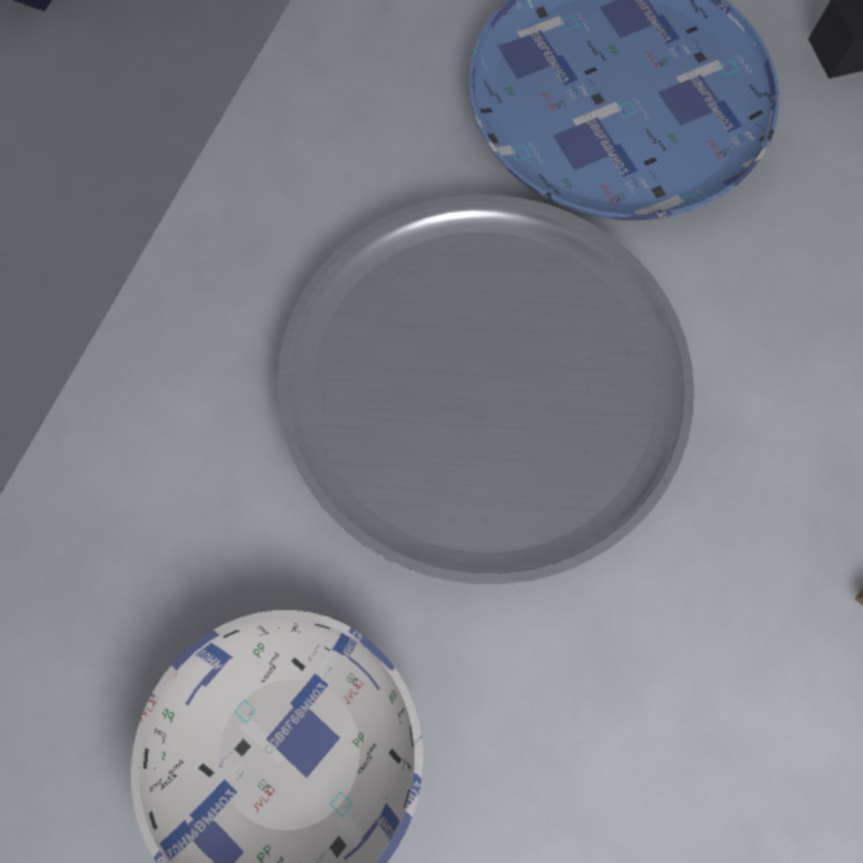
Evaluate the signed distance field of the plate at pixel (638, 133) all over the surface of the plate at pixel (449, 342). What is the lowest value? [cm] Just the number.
0.4

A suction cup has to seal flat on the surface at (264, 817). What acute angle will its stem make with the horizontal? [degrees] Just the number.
89

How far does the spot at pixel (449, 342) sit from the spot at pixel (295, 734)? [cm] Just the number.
17.3

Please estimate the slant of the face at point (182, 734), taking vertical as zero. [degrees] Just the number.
45

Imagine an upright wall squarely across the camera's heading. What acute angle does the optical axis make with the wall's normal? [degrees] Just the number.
72

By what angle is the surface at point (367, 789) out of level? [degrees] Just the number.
37

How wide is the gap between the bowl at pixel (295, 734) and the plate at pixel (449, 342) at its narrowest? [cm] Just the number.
3.3

